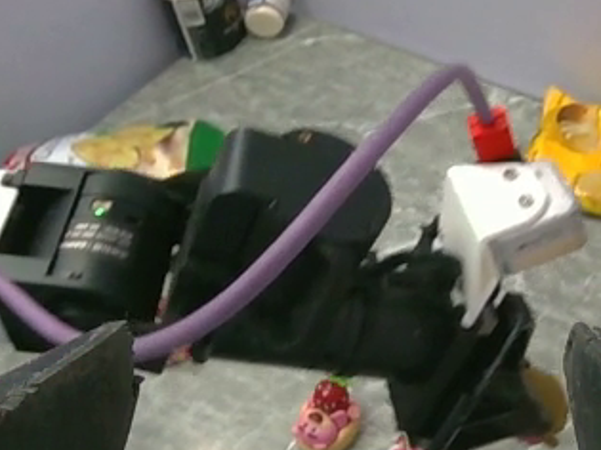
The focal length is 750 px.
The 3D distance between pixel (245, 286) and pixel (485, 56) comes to 75.1cm.
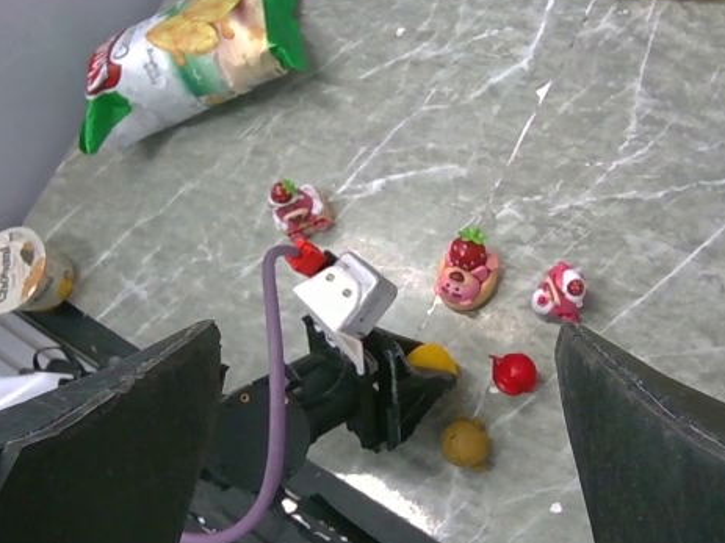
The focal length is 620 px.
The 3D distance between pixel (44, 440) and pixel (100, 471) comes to 1.6cm.
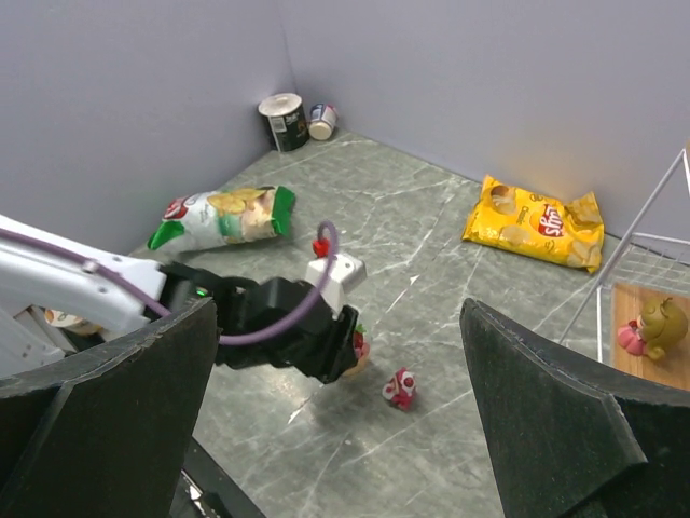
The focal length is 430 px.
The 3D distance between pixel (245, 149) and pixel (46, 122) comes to 41.7cm.
